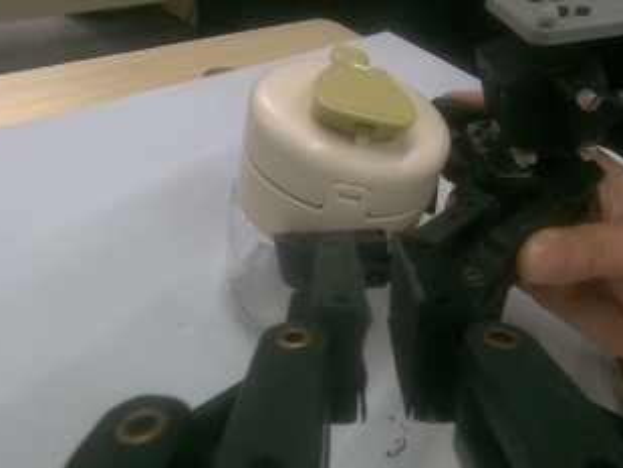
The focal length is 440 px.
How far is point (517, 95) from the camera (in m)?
0.147
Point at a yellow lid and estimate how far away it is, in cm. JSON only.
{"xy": [361, 103], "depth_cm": 13.9}
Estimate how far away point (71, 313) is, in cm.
20.4
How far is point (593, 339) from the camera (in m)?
0.208
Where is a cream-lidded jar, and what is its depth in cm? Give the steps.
Pixel: (347, 138)
Edge pixels: (252, 93), (350, 228)
Apparent span = √((350 - 252)² + (228 - 93)²) = 167 px
Physical span ≈ 5.8 cm
Distance from the camera = focal length × physical span / apparent span = 440 × 5.8 / 167 = 15.3 cm
